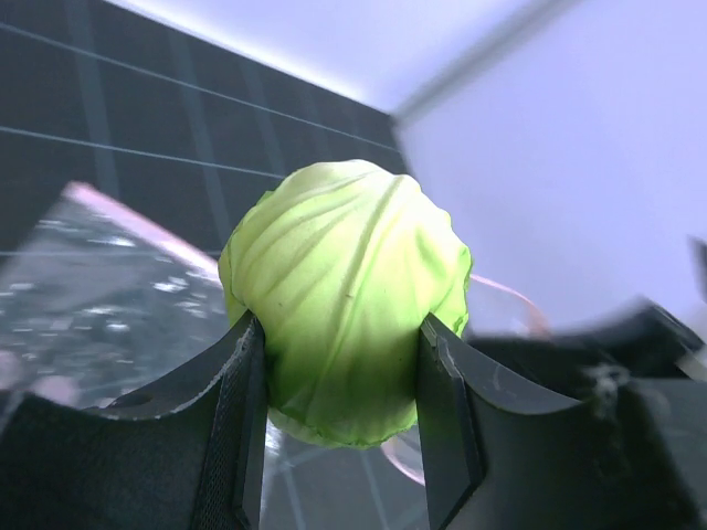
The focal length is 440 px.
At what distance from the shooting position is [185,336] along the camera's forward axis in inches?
15.06

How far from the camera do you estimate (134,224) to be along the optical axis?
1.273 ft

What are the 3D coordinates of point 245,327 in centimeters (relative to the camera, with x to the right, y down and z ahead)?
(-3.0, 1.7, 12.1)

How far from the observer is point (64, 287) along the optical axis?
327mm

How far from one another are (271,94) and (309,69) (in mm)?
121

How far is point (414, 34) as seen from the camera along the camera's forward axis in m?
0.718

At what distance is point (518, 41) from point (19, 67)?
734 mm

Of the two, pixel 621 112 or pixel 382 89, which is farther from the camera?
pixel 382 89

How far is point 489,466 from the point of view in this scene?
6.7cm

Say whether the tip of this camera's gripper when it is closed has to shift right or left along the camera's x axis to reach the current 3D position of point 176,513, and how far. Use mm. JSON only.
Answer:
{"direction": "left", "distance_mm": 24}

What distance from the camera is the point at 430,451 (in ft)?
0.371

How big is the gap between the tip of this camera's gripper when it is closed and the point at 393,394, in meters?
0.033

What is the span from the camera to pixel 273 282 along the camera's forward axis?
0.393 ft

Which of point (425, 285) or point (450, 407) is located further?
point (425, 285)

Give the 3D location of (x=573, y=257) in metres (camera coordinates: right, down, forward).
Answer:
(0.364, -0.016, 0.717)

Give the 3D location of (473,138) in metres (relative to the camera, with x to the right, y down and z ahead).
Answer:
(0.225, -0.244, 0.820)

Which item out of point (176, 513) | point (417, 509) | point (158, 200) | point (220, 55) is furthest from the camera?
point (220, 55)

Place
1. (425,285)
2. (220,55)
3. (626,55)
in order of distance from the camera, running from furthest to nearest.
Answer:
(626,55), (220,55), (425,285)

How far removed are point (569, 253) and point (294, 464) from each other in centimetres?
56.1

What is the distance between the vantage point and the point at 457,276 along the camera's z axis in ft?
0.470

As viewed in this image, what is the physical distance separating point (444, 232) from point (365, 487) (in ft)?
1.330

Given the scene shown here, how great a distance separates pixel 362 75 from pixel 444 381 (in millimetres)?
769

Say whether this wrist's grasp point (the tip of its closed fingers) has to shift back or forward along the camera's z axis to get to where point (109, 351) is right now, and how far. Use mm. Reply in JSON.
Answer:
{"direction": "forward", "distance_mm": 184}

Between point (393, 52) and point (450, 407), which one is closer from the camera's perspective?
point (450, 407)

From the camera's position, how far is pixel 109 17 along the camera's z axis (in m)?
0.463

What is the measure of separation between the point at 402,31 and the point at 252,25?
252 millimetres

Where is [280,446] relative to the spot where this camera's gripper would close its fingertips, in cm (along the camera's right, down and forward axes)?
(-6.7, 15.1, 25.7)
